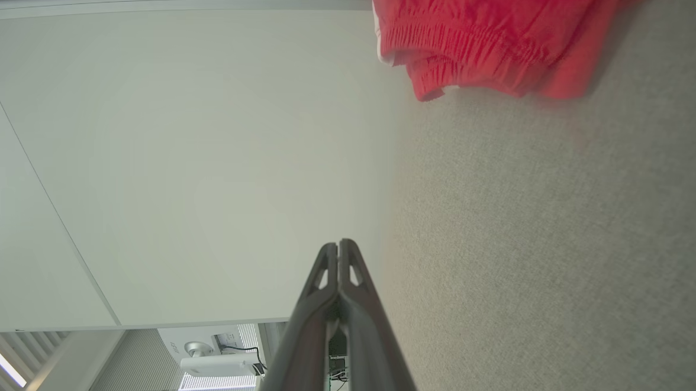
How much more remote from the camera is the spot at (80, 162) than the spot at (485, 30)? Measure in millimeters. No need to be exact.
572 millimeters
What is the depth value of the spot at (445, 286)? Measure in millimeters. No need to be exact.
269 millimeters
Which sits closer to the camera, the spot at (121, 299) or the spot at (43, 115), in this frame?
The spot at (43, 115)
